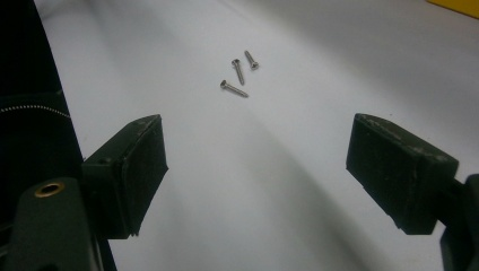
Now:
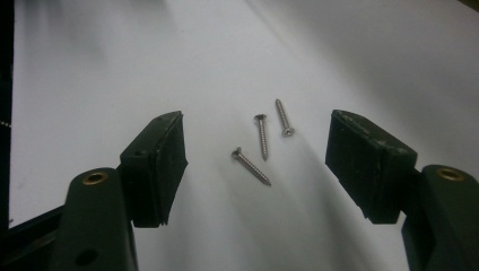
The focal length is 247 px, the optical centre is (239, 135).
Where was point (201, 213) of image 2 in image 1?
[208, 122]
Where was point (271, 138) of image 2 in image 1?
[245, 73]
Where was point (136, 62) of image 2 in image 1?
[147, 53]
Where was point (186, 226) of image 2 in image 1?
[200, 130]
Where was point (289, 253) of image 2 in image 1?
[264, 126]
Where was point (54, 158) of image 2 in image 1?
[104, 120]
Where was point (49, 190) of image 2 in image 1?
[105, 137]
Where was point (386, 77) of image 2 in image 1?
[313, 23]
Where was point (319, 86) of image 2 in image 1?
[271, 38]
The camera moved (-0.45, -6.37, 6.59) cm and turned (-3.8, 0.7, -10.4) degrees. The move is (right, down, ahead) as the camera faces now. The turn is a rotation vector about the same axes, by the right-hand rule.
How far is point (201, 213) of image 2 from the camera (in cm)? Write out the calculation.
Same point in image 1: (208, 122)
Lens distortion: small
Corrected for the turn = (208, 122) rotated by (3.8, -0.7, 10.4) degrees = (209, 100)
Shift in y = 100 - 213 = -113 px
Pixels from centre = 100 - 135 = -35 px
Depth = (focal length * move down - pixels from centre * move ahead) / shift = (247 * (-6.37) - (-35) * 6.59) / (-113) = (-1573.39 - (-230.65)) / (-113) = -1342.74 / (-113) = 11.9 cm
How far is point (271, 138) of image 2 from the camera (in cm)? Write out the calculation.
Same point in image 1: (245, 73)
Lens distortion: small
Corrected for the turn = (245, 73) rotated by (3.8, -0.7, 10.4) degrees = (255, 57)
Shift in y = 57 - 138 = -81 px
Pixels from centre = 57 - 135 = -78 px
Depth = (focal length * move down - pixels from centre * move ahead) / shift = (247 * (-6.37) - (-78) * 6.59) / (-81) = (-1573.39 - (-514.02)) / (-81) = -1059.37 / (-81) = 13.1 cm
